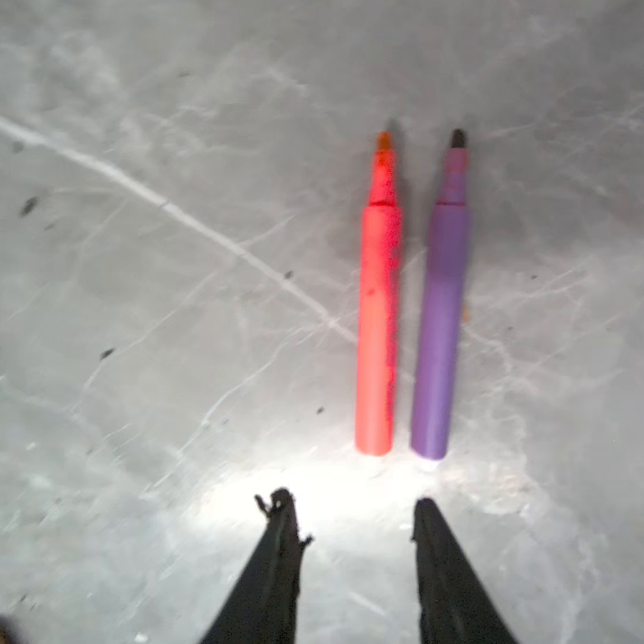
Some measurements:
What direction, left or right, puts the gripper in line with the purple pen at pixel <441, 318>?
With respect to the fingers, the purple pen at pixel <441, 318> is located on the right.

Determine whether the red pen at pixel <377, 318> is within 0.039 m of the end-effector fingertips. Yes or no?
no

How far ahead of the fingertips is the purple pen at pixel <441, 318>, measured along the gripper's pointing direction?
Measured along the approach axis, the fingertips are short of the purple pen at pixel <441, 318> by 2.7 in.

